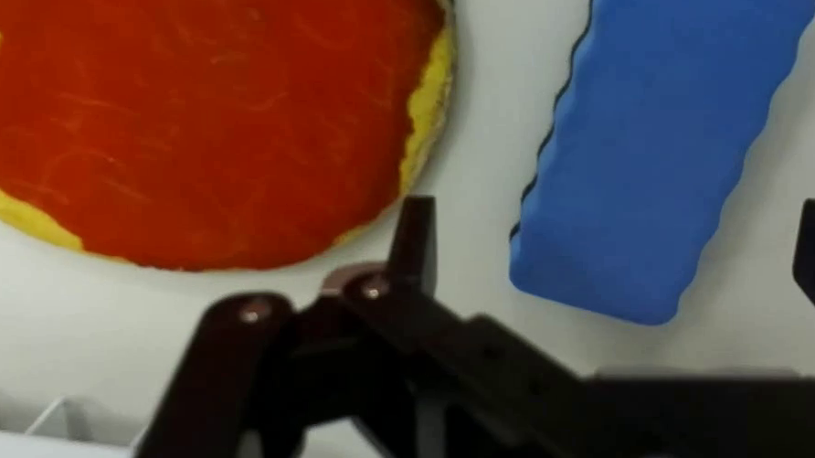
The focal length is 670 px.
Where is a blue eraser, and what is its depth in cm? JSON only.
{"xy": [685, 51], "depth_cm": 17.6}
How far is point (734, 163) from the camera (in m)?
0.187
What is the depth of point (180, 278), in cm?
22.7
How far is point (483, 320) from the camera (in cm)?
9.9
